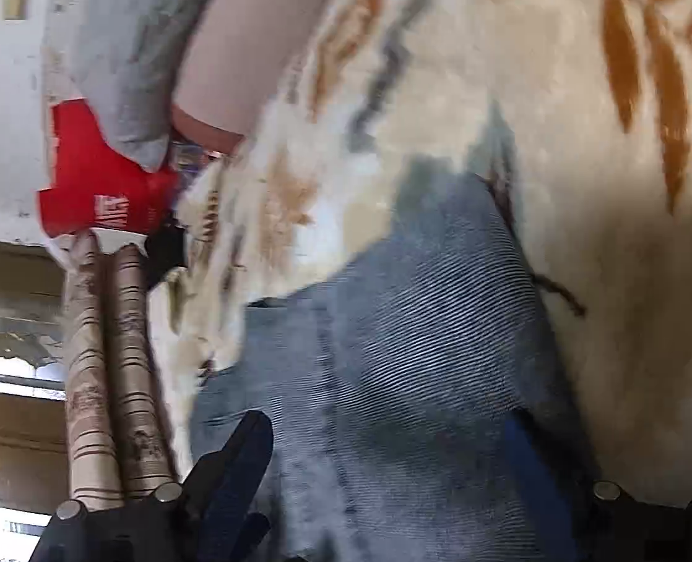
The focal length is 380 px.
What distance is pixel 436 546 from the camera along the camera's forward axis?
0.345 ft

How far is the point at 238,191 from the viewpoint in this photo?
53.3 cm

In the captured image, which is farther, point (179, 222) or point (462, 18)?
point (179, 222)

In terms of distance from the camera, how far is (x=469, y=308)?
4.43 inches

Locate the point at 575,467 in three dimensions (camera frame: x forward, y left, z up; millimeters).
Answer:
(67, -52, -42)

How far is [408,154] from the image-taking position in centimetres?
16.9

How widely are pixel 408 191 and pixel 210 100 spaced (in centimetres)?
58.6

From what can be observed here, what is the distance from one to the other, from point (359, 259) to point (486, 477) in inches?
4.52

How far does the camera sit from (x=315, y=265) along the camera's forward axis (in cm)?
24.2

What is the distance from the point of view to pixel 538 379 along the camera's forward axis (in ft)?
0.290

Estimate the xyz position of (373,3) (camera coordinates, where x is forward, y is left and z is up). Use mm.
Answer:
(254, -16, 232)

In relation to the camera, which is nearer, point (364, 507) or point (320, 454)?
point (364, 507)

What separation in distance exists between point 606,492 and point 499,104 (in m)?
0.123

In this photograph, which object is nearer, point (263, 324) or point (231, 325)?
point (263, 324)

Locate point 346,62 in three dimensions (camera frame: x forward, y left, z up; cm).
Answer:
(26.7, 0.3, 17.4)

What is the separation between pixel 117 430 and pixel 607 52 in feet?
2.707

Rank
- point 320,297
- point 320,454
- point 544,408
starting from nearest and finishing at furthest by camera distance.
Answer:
point 544,408, point 320,454, point 320,297

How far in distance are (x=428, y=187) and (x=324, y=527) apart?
172 mm

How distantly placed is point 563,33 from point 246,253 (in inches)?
15.19

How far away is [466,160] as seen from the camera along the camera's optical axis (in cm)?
13.6

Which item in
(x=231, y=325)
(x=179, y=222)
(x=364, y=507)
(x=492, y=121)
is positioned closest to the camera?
(x=492, y=121)

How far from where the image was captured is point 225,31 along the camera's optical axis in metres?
0.480

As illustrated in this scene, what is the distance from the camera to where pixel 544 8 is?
0.079 m
